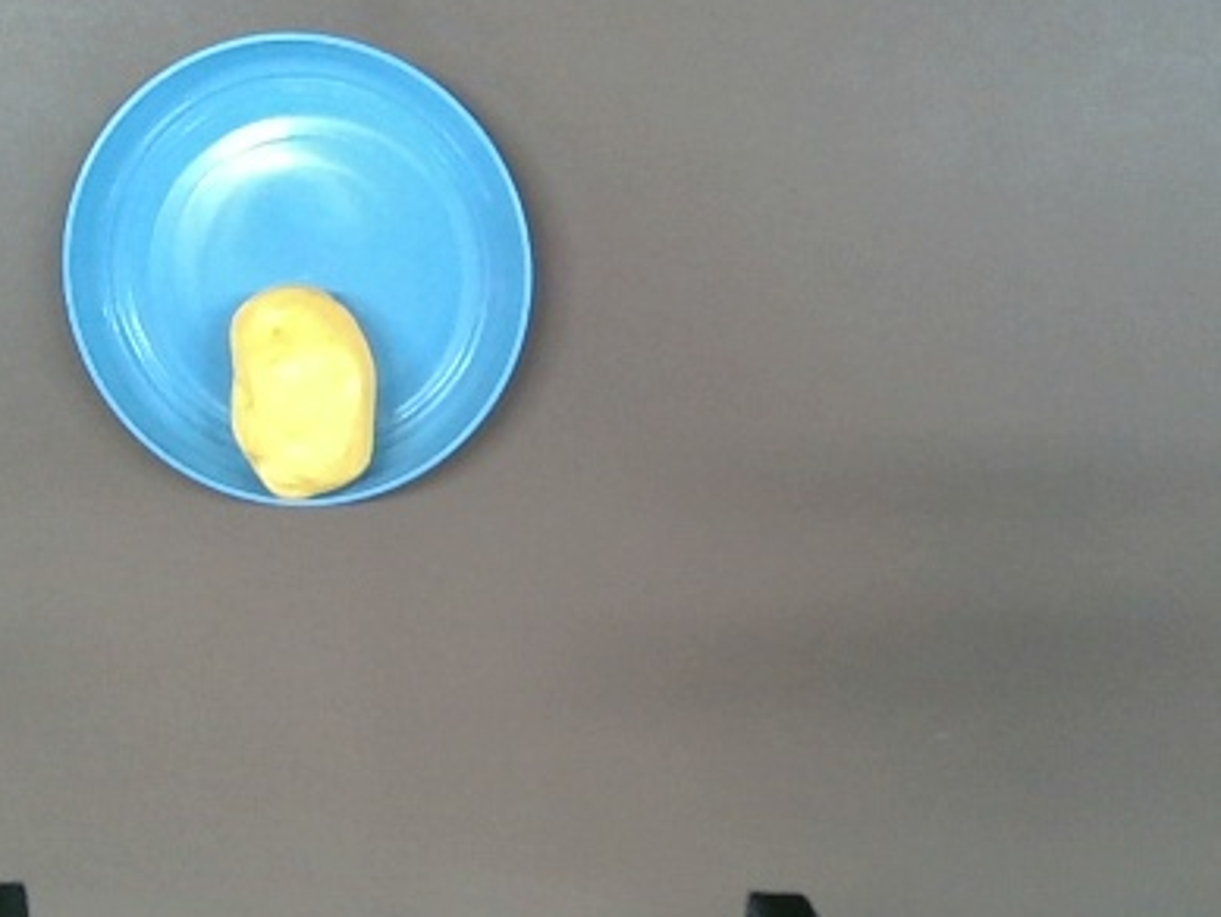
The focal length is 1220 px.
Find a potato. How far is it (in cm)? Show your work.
Position in the image: (306, 381)
Edges: (300, 286), (308, 496)
Apparent span = √((308 − 300)² + (496 − 286)²) = 210 px
True span ≈ 8.8 cm
Depth = focal length × true span / apparent span = 1220 × 8.8 / 210 = 51.1 cm
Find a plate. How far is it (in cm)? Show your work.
Position in the image: (287, 155)
Edges: (64, 270), (532, 270)
Apparent span = 532 − 64 = 468 px
True span ≈ 20.1 cm
Depth = focal length × true span / apparent span = 1220 × 20.1 / 468 = 52.4 cm
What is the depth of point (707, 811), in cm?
59.7
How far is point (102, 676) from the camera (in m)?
0.582
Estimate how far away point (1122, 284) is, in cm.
54.2
